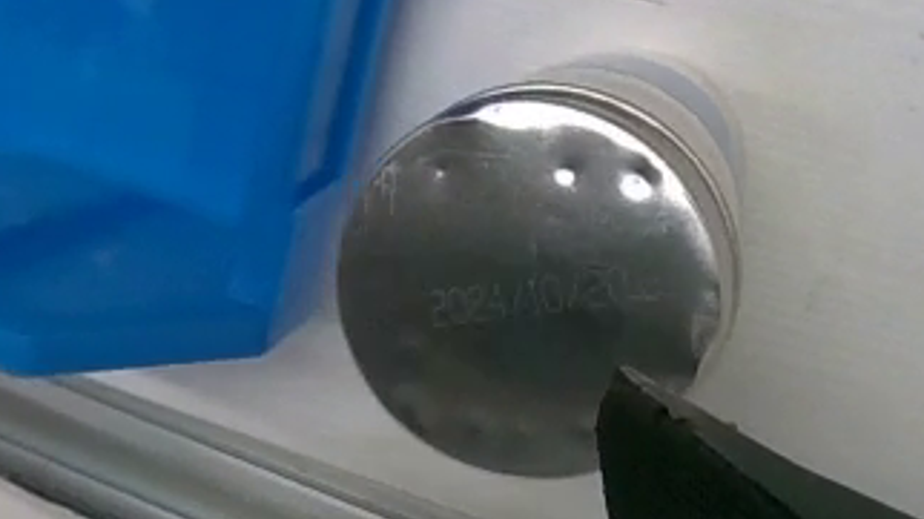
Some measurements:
For the silver lid, the width is 0.053 m.
